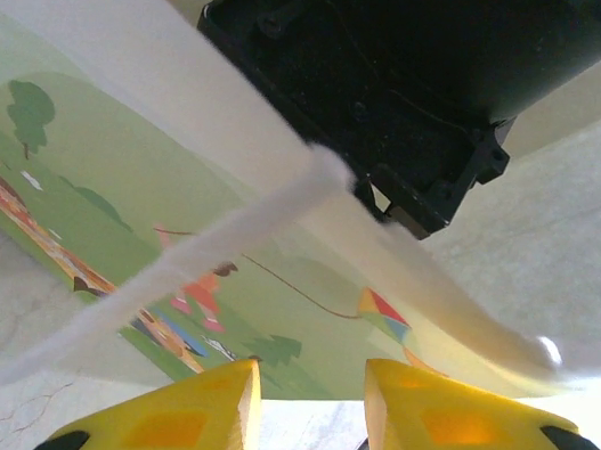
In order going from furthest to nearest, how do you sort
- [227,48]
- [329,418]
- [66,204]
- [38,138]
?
1. [329,418]
2. [66,204]
3. [38,138]
4. [227,48]

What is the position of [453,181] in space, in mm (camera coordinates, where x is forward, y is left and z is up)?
(93, -32, 9)

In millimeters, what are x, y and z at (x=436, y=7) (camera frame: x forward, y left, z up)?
(78, -24, 39)

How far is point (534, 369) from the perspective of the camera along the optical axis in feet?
0.258

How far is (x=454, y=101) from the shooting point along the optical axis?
0.092 meters

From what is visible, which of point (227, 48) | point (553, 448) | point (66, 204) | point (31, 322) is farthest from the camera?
point (31, 322)

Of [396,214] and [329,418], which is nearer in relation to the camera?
[396,214]

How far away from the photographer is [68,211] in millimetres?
155

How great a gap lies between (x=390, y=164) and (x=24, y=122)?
9.5 cm

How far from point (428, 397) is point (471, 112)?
58 millimetres

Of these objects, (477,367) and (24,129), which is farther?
(24,129)

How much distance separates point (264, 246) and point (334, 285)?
0.017 meters

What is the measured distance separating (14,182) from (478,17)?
0.168m

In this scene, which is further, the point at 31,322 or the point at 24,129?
the point at 31,322

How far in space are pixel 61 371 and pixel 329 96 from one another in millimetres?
240

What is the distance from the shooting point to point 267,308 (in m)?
0.125

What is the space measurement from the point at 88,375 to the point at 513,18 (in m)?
0.269

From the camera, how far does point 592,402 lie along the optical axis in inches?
17.93

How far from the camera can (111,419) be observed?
0.068 metres

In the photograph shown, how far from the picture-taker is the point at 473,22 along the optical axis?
0.076 meters

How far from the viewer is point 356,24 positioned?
0.091 metres

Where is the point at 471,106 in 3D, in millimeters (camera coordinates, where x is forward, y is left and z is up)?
(91, -36, 25)

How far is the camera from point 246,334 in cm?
15.2
